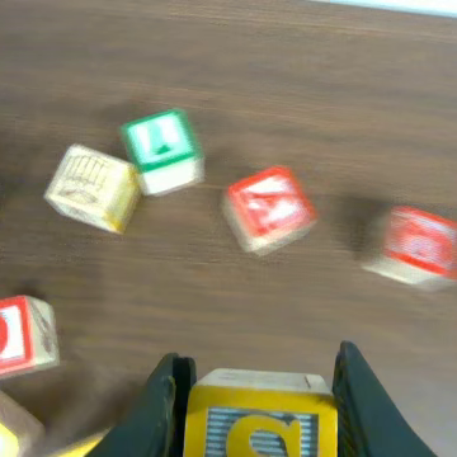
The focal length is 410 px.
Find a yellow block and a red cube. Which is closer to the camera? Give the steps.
Yellow block: pixel (262, 413), depth: about 7.8 cm
Red cube: pixel (4, 328), depth: about 18.0 cm
Compare the depths: 7.8 < 18.0
Answer: yellow block
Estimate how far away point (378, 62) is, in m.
0.277
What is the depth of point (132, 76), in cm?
25.6
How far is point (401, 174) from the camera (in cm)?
25.4
